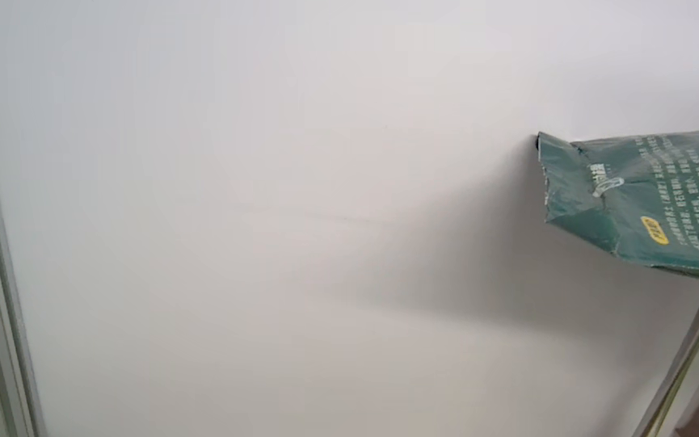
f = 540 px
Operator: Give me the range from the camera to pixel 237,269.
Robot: 47.5 centimetres
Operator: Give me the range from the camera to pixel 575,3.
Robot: 40.6 centimetres
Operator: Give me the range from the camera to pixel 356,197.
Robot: 45.3 centimetres
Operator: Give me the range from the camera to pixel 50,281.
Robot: 47.9 centimetres
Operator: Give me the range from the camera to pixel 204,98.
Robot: 42.9 centimetres
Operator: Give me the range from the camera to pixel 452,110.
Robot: 42.9 centimetres
